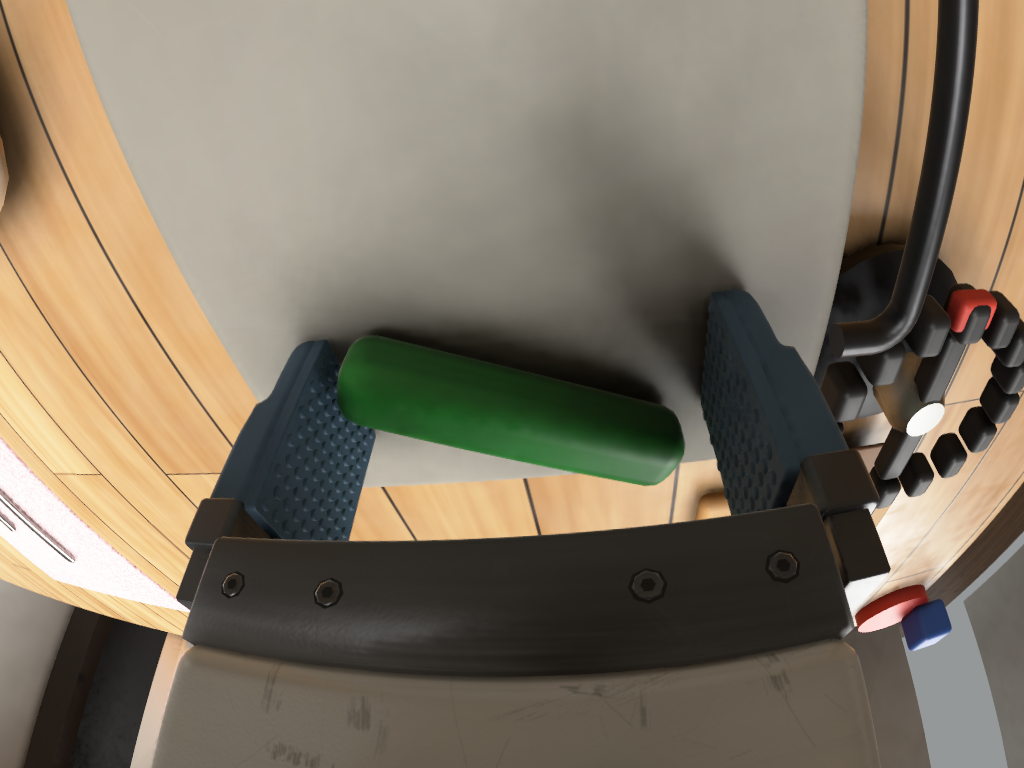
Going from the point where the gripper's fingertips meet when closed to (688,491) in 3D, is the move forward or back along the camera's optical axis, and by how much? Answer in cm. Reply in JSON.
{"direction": "forward", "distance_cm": 17.3}

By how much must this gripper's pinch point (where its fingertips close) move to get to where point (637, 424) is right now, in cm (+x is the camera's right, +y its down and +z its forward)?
(2.8, 1.3, -0.7)

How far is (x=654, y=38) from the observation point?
0.247ft

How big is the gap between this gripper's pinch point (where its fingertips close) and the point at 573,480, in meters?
0.18

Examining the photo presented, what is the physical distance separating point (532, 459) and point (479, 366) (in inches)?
1.03

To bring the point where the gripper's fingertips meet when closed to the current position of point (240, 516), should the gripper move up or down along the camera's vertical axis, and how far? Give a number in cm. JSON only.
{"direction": "down", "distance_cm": 2.9}

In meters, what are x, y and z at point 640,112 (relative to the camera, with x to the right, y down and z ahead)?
(0.024, -0.051, 0.085)

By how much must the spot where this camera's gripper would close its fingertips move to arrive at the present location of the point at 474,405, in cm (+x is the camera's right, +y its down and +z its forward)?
(-1.1, 0.8, -1.6)

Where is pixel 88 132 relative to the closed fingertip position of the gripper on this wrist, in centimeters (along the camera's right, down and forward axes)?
(-18.8, -10.7, 2.1)

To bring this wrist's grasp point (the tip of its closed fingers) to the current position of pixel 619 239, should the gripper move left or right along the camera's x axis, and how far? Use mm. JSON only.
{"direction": "right", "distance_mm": 20}

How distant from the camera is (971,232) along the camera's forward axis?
167mm

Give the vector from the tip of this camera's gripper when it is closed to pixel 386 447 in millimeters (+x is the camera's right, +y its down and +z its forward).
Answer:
(-41, 23, 24)

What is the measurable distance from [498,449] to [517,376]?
0.059 ft

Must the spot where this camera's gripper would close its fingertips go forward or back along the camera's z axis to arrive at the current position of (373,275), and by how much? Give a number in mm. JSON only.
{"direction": "back", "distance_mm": 18}

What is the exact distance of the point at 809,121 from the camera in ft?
0.27

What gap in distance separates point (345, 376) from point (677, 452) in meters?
0.08

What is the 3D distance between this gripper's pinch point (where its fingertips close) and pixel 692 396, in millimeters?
48

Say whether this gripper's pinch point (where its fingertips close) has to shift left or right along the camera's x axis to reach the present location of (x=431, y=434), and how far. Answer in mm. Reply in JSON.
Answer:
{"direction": "left", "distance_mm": 22}

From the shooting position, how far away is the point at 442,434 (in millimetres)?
119

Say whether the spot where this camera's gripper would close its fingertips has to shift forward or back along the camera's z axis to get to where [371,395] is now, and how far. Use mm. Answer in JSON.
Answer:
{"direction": "back", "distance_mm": 19}
